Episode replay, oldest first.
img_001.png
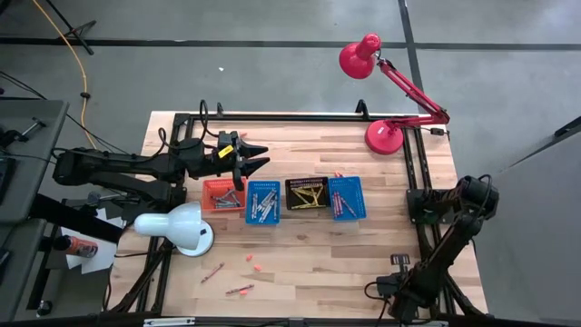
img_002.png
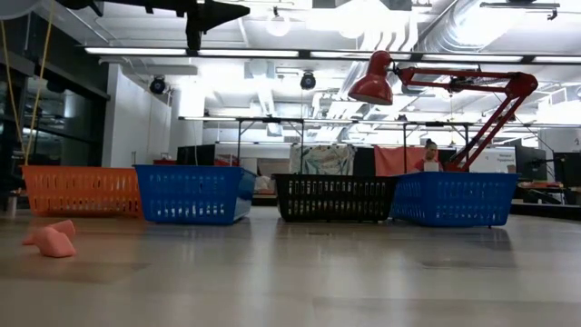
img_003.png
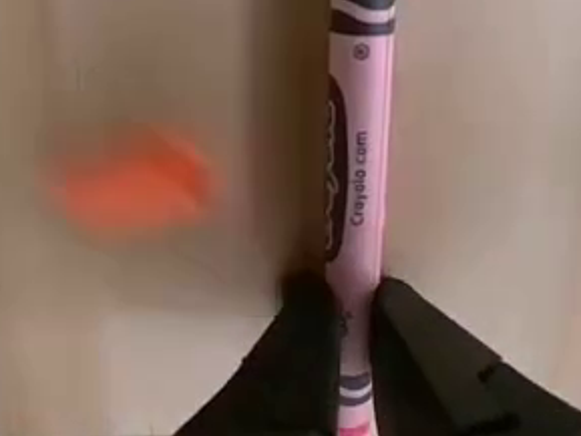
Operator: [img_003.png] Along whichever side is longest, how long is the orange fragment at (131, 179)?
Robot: approximately 2.4 centimeters
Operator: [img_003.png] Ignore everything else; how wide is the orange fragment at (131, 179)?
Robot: approximately 1.7 centimeters
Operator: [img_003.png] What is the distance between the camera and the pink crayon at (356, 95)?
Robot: approximately 8.7 centimeters
